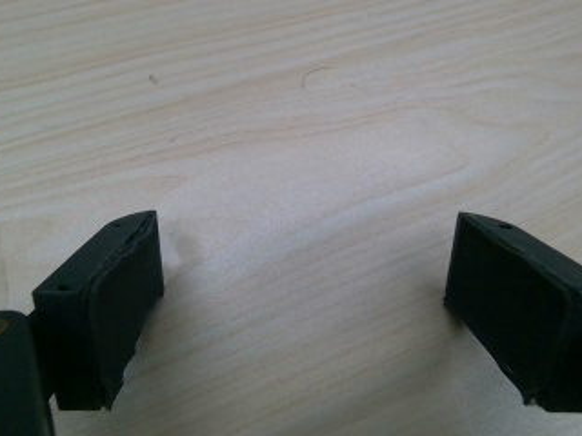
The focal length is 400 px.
| depth at the spot at (524, 320) | 69 mm |
| the spot at (466, 204) depth (from camera) | 118 mm |
| camera-nearest of the spot at (186, 364) and the spot at (537, 135) | the spot at (186, 364) |
| the spot at (42, 19) depth from viewpoint | 153 mm |
| camera-to-spot at (526, 17) distance | 162 mm |
